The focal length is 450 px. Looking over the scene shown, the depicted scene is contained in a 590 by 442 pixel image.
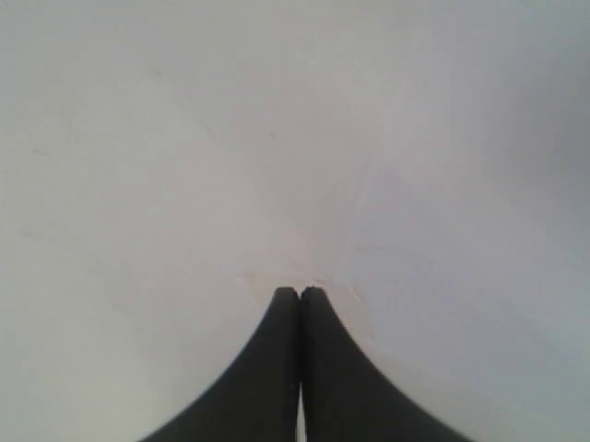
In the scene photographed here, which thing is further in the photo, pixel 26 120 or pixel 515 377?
pixel 26 120

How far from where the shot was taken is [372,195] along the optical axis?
188mm

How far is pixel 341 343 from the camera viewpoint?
8.8 cm

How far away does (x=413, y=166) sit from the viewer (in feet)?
0.63

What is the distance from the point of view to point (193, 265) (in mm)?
185

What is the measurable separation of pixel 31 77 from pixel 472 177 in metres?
0.20

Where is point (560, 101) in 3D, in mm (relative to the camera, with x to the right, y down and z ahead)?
(122, -45, 210)

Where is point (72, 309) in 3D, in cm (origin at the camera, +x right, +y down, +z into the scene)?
(-9.0, 4.5, 18.7)

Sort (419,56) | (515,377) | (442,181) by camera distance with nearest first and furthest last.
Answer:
(515,377) → (442,181) → (419,56)

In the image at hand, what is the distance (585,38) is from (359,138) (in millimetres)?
126

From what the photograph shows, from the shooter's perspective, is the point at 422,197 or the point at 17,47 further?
the point at 17,47

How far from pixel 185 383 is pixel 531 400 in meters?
0.13

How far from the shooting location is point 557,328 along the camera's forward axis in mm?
175

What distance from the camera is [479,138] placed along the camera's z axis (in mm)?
198

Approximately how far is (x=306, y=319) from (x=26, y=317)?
0.14 metres

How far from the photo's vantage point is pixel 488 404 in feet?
0.55

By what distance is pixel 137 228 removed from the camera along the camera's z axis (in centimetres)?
19.4

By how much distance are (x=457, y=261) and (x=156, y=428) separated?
0.13m

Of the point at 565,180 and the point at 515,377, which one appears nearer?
the point at 515,377

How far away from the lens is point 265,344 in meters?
0.09

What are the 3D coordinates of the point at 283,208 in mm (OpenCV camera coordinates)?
(-4, 3, 185)

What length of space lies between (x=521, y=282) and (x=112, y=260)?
166mm

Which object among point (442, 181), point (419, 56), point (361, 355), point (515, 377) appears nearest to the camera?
point (361, 355)
